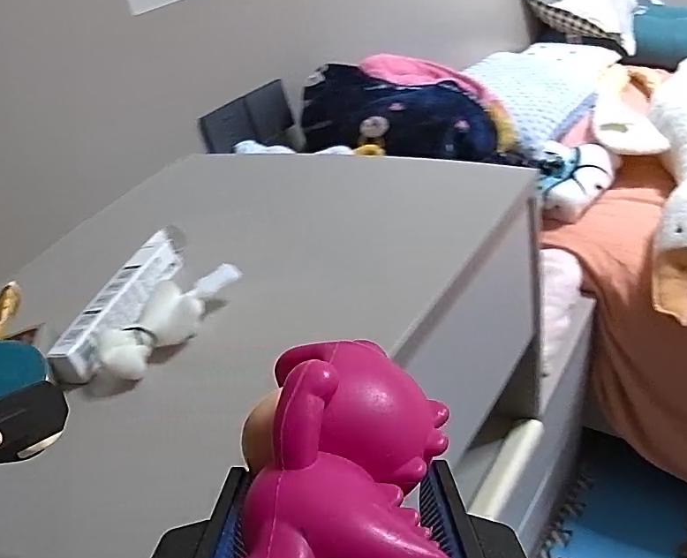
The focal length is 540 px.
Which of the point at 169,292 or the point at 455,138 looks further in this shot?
the point at 455,138

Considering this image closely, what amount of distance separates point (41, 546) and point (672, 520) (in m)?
1.028

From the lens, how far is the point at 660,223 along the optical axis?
0.723m

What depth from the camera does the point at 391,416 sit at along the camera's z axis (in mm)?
103

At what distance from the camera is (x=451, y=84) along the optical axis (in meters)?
0.737

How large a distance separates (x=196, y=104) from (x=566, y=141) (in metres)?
0.664

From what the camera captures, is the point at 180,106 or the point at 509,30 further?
the point at 509,30

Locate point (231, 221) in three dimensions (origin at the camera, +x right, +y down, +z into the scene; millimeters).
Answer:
(-103, -55, 498)

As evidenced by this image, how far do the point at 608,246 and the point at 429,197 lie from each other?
487 millimetres

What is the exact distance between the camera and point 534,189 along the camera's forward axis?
0.448 meters

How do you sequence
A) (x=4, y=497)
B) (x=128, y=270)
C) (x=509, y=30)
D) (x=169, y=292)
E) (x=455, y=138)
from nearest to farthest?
1. (x=4, y=497)
2. (x=169, y=292)
3. (x=128, y=270)
4. (x=455, y=138)
5. (x=509, y=30)

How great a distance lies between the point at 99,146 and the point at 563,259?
674mm

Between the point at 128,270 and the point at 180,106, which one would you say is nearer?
the point at 128,270

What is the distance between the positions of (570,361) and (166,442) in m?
0.589

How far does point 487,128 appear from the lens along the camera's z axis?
0.693 metres

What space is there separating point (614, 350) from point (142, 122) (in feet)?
2.528

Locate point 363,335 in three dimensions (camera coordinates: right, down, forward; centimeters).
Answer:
(1.2, 3.3, 31.6)

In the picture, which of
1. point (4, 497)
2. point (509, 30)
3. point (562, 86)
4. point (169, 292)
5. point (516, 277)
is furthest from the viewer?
point (509, 30)

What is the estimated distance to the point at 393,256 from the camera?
378mm

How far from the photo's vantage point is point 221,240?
46.8 centimetres

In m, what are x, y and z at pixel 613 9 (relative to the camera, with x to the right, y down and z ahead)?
(0.908, -0.951, 1.528)

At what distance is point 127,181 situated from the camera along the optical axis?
2.203 ft

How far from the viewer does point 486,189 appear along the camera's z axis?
0.433 m
